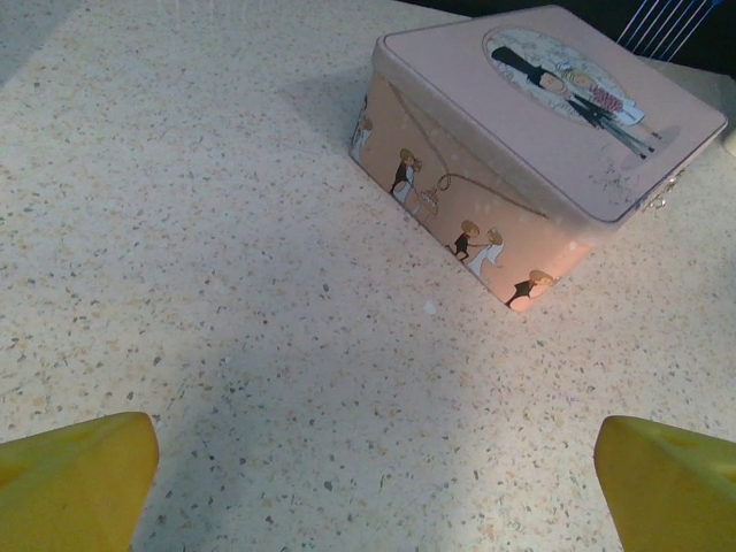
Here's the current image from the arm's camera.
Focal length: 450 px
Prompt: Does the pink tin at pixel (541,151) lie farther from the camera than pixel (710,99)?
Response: No

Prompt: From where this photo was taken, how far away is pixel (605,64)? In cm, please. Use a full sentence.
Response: The range from the camera to pixel (605,64) is 34.7 cm.

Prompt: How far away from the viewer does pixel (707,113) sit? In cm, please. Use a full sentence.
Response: Looking through the camera, pixel (707,113) is about 34.6 cm away.

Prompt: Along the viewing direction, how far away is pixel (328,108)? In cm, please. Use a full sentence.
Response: The estimated depth of pixel (328,108) from the camera is 36.0 cm.

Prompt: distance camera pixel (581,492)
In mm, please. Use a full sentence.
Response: The distance from the camera to pixel (581,492) is 226 mm.

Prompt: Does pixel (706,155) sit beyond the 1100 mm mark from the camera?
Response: No

